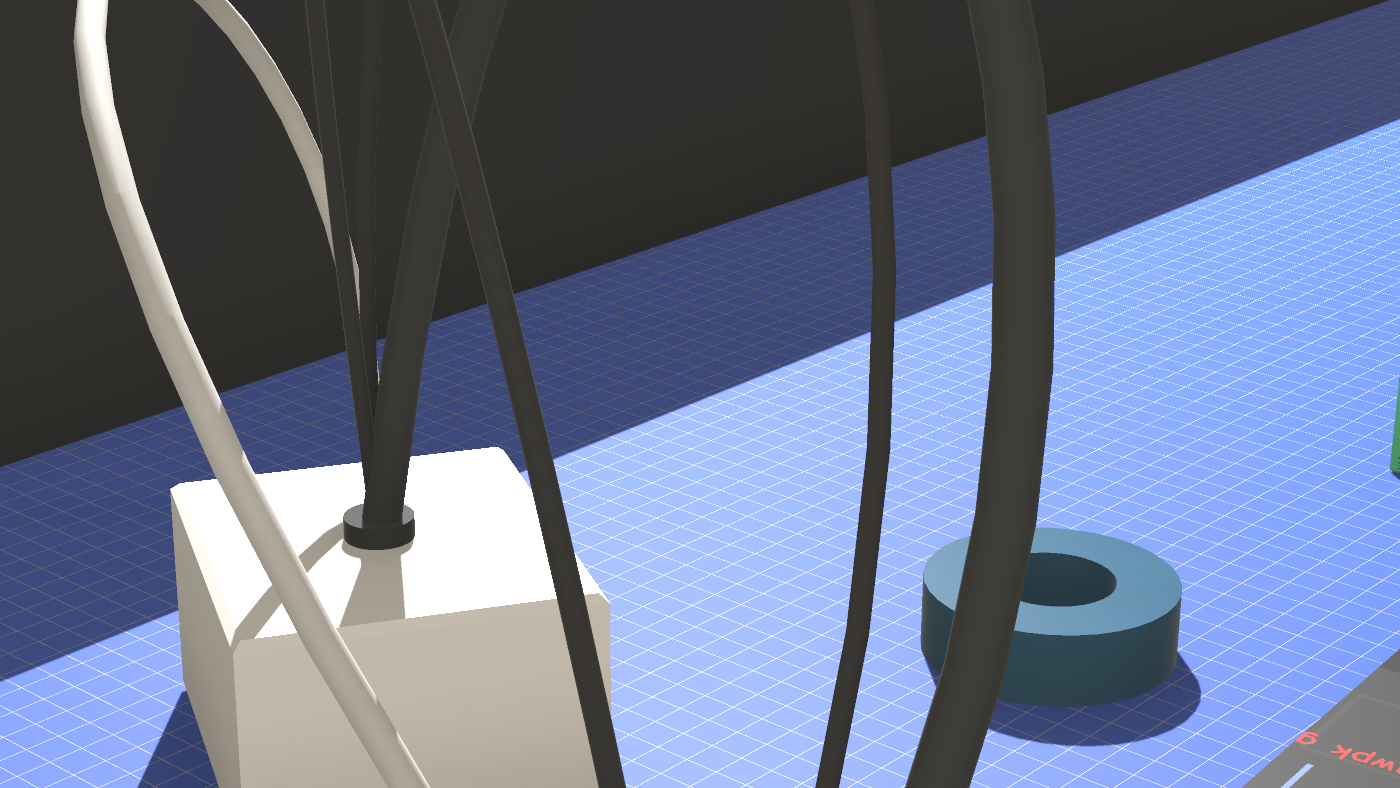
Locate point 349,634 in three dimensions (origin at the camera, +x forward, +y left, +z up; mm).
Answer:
(567, 73, -50)

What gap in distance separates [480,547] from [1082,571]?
6.62 inches

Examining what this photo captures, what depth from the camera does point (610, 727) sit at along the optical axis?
0.360 meters

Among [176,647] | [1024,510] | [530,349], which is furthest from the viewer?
[530,349]

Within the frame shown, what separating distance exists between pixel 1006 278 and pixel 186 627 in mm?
314

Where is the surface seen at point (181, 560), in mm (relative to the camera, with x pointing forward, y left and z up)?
(633, 121, -39)

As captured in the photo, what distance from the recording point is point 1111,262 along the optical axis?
974mm

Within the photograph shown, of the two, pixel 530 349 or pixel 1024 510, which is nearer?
pixel 1024 510

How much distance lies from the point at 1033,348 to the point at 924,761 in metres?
0.061

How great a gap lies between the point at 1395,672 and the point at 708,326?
1.079ft

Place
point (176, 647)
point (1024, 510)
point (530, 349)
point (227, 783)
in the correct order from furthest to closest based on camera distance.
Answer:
point (530, 349), point (176, 647), point (227, 783), point (1024, 510)

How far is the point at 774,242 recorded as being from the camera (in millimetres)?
993

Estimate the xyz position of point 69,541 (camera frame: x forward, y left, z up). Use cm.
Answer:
(73.9, 17.1, -4.0)

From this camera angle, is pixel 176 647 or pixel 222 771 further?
pixel 176 647

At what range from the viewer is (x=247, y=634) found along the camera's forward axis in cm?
56.3

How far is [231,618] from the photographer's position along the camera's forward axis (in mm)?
571

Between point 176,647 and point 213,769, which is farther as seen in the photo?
point 176,647

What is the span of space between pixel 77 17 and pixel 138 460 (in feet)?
1.190

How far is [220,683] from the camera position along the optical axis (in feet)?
1.921

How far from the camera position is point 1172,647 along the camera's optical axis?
0.666 m

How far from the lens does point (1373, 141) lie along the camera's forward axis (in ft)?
3.697

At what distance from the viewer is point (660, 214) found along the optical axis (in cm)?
102.3

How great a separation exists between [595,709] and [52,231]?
0.496 meters
